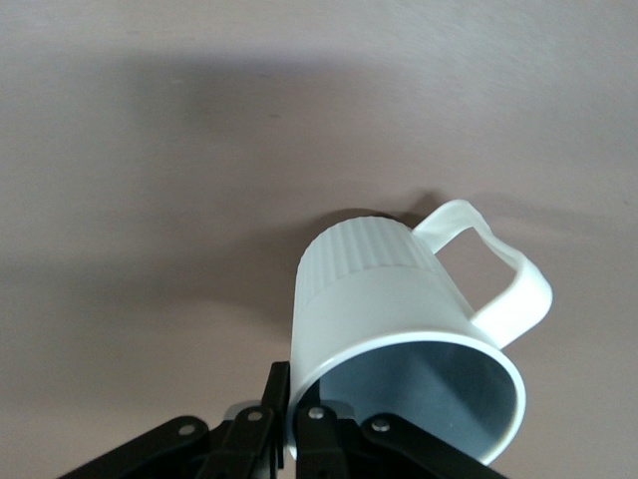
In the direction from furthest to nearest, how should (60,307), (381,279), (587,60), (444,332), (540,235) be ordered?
(60,307) → (540,235) → (587,60) → (381,279) → (444,332)

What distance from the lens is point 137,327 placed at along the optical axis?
0.803 ft

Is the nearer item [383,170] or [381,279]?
[381,279]

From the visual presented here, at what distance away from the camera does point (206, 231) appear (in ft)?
0.704

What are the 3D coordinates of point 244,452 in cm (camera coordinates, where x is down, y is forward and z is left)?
(5.1, 9.3, 1.9)

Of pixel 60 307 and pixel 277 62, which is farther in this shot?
pixel 60 307

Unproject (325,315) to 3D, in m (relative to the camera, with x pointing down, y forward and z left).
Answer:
(0.027, 0.141, -0.001)

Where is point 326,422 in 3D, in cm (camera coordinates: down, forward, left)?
(5.3, 11.2, -0.1)

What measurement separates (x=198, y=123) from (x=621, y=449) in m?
0.347

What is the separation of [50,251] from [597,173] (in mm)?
302

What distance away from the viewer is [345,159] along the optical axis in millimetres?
195

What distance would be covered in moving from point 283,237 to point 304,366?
0.096m

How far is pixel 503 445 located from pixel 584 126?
149mm

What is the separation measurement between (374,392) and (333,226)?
0.085 metres

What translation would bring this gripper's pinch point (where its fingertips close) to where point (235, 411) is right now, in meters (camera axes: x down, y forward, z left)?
(0.054, 0.092, 0.046)

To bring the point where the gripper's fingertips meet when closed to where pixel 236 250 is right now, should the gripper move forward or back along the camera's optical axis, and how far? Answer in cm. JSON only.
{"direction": "forward", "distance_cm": 5.6}

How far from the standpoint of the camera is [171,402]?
0.886 ft

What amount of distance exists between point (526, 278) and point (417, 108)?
3.76 inches

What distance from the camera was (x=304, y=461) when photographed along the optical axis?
8.9 cm

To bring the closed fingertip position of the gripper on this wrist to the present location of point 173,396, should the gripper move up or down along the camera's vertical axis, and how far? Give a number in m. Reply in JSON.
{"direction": "down", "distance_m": 0.049}

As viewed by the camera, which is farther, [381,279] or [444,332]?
[381,279]

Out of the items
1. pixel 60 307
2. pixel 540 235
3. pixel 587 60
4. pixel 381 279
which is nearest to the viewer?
pixel 381 279

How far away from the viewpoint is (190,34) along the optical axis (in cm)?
17.4

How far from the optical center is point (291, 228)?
0.212 m

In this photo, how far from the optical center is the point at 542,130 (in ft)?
0.604

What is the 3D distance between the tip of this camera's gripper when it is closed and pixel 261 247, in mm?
81

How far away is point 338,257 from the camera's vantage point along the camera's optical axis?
172 mm
